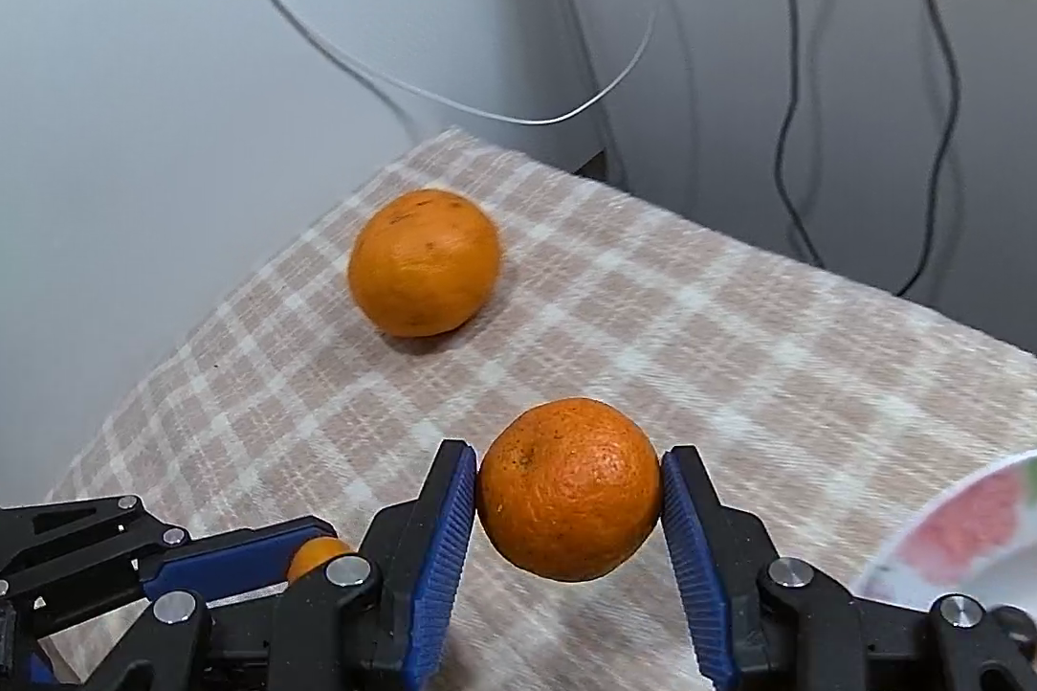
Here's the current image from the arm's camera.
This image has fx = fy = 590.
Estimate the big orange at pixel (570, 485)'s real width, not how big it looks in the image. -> Around 3.6cm
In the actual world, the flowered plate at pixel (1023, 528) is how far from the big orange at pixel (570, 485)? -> Around 13.8cm
